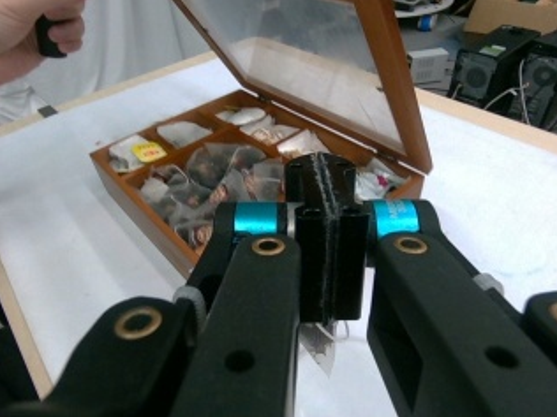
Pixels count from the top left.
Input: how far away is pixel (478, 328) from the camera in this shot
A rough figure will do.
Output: Approx. 2 inches
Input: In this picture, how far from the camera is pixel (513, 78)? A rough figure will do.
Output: Approx. 60 inches
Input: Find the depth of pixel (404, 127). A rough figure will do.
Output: Approx. 11 inches
